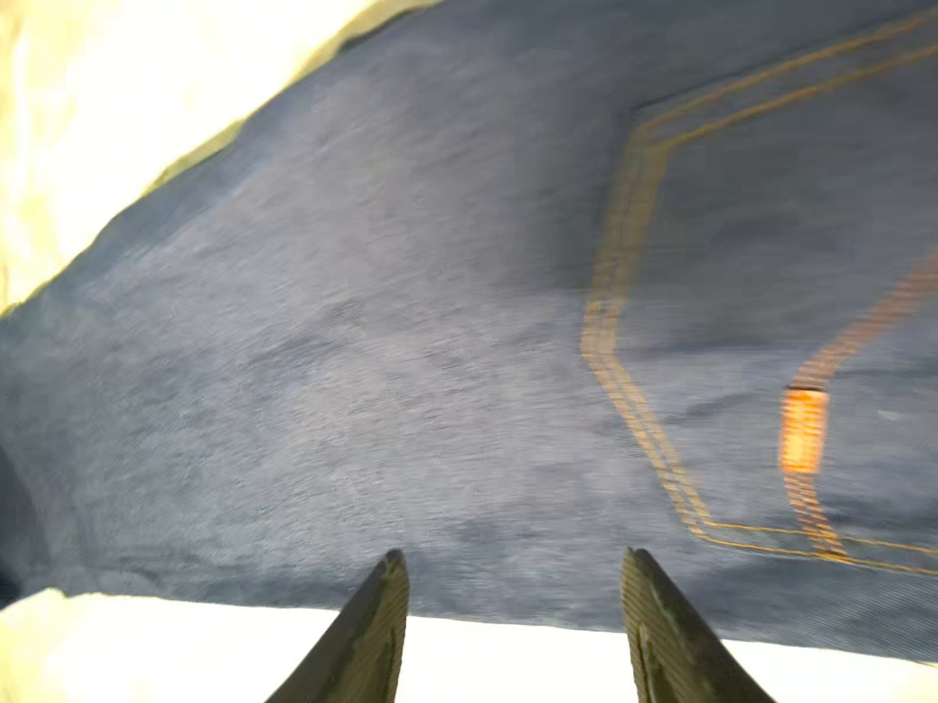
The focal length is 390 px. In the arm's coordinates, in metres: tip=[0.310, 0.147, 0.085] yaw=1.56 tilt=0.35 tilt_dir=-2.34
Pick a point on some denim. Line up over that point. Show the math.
Denim: pixel (362, 334)
Spot straight below the gripper: (554, 435)
Gap right in the picture ≈ -0.090 m
Gap up in the picture ≈ 0.036 m
Picture right, in the arm's axes = (cos(yaw), sin(yaw)) = (cos(1.56), sin(1.56)) = (0.011, 1.000)
Picture up, in the arm's axes = (-sin(yaw), cos(yaw)) = (-1.000, 0.011)
Move = gap right * picture right + gap up * picture up = -0.090 * (0.011, 1.000) + 0.036 * (-1.000, 0.011) = (-0.037, -0.090) m
Target = tip + move = (0.310, 0.147) + (-0.037, -0.090) = (0.273, 0.057) m
Distance to move = sqrt((-0.037)^2 + (-0.090)^2) = 0.097 m
Lined up before moving (within 0.02 m)? 0.097 >= 0.02, so no
